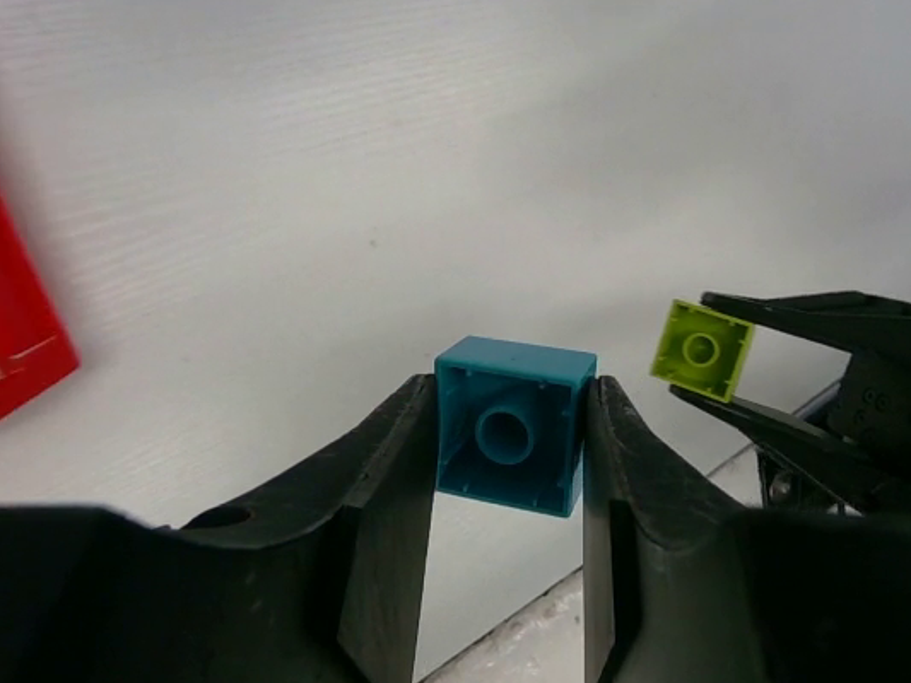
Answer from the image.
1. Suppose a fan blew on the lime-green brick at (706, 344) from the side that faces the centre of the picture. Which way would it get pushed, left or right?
right
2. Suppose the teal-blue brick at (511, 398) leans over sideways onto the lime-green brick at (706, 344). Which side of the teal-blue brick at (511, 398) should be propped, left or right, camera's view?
right
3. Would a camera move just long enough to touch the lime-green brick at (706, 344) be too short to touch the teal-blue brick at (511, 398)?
no
